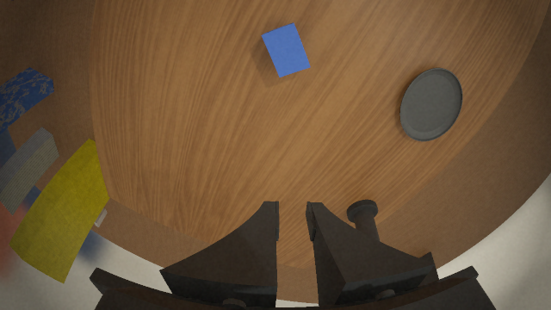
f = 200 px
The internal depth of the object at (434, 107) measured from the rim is 1.1 cm.
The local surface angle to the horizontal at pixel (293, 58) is 0°.
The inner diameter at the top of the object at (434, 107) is 15.8 cm.
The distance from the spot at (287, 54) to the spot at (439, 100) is 31.6 cm.
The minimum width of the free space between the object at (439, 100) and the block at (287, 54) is 18.2 cm.
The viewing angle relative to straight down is 39°.
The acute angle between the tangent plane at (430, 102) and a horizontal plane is 0°.
